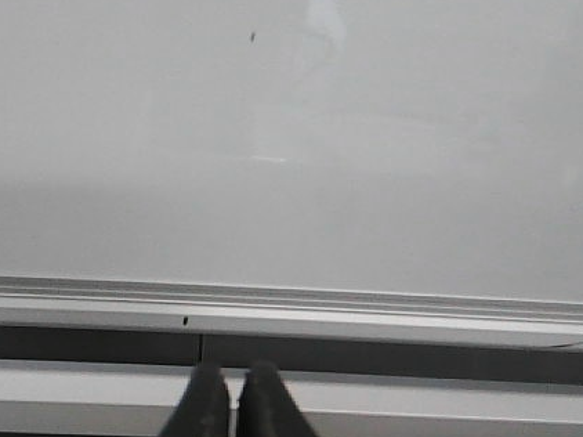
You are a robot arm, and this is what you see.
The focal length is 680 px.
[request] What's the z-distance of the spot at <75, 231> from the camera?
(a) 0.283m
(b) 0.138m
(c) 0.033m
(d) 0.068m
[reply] (a) 0.283m
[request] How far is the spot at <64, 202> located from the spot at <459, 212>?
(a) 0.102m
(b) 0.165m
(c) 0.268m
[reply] (b) 0.165m
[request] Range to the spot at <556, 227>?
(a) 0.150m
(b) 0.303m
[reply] (b) 0.303m
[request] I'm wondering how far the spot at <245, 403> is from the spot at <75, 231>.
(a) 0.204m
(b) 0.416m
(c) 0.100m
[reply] (a) 0.204m
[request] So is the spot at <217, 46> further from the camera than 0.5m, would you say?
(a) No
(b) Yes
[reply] (a) No
